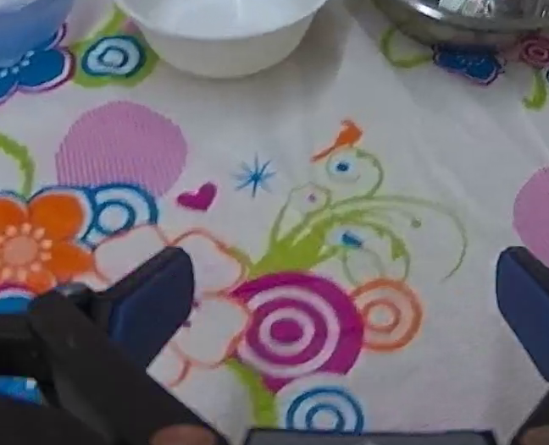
1. Need the farther of the tablecloth at (396, 135) and the surface at (222, 311) from the camera.
(A) the surface at (222, 311)
(B) the tablecloth at (396, 135)
(B) the tablecloth at (396, 135)
2. Could you estimate how far the surface at (482, 370) is from the camera?
(A) 9 inches
(B) 7 inches
(C) 5 inches
(D) 13 inches
(A) 9 inches
3. Please report the distance between the lens and the surface at (56, 227).
(A) 11 inches
(B) 21 inches
(A) 11 inches
4. Depth of the surface at (416, 79) from the viewer?
(A) 5 inches
(B) 13 inches
(C) 8 inches
(B) 13 inches
